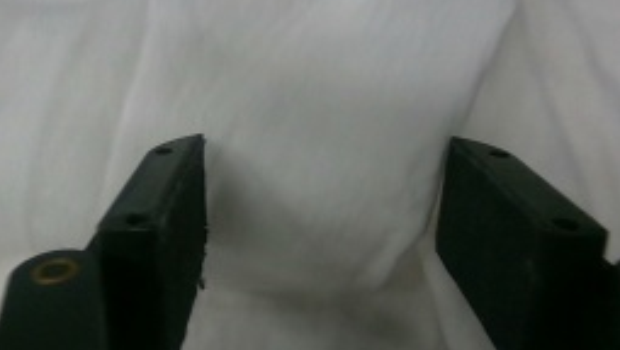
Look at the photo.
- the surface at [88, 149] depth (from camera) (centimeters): 14.4
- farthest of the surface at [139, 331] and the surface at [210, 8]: surface at [210, 8]
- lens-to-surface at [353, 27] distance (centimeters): 14.0
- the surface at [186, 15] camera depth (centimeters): 15.8
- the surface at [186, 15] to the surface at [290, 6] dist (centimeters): 3.3
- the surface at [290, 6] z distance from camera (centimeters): 15.1
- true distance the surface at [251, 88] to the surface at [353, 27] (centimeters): 3.2
